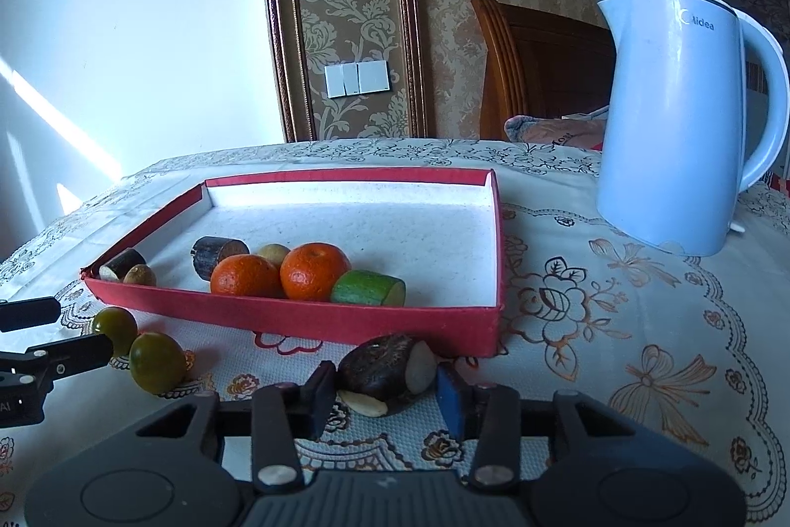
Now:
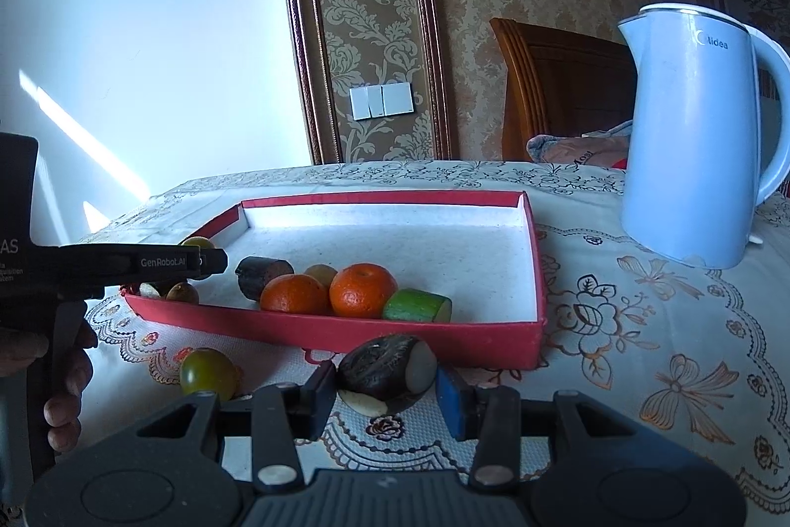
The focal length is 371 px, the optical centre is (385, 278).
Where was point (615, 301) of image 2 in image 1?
[585, 286]
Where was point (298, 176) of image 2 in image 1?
[267, 154]
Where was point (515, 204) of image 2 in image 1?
[482, 183]
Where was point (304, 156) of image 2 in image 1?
[277, 134]
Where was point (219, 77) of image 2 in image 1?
[194, 55]
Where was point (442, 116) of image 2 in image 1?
[419, 94]
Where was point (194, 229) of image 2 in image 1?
[157, 209]
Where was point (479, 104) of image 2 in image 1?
[457, 83]
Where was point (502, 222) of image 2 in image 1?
[469, 200]
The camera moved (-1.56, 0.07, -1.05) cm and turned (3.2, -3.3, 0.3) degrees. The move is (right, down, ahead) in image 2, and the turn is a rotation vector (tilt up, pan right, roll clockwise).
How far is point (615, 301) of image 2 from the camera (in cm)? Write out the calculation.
In image 1: (585, 286)
Lens distortion: too large to triangulate
Depth by eye ≈ 21.7 cm
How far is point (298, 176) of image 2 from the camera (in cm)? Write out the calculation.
In image 1: (267, 154)
Lens distortion: too large to triangulate
Depth by eye ≈ 61.7 cm
